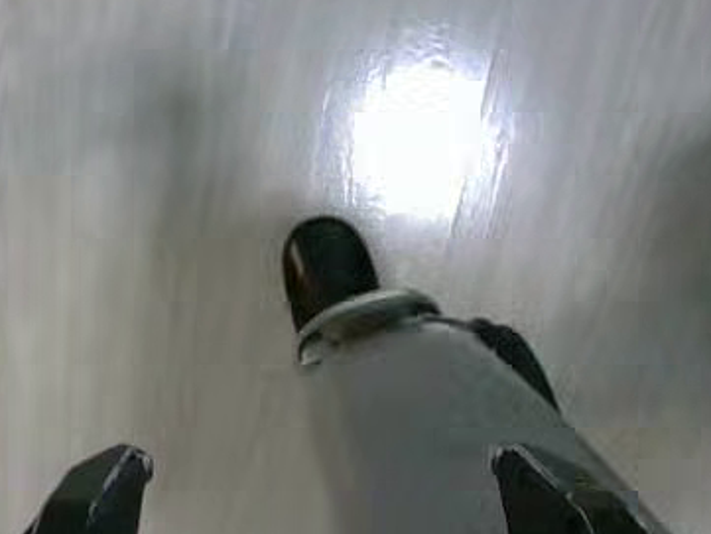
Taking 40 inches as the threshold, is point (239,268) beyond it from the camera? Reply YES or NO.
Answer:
NO
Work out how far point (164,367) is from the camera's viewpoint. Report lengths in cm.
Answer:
58.3 centimeters
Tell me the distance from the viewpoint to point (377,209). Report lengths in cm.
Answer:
57.8 centimeters
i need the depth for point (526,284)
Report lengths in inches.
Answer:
23.2 inches
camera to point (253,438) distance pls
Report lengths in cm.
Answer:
58.7 centimeters
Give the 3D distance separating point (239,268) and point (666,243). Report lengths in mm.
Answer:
302 millimeters
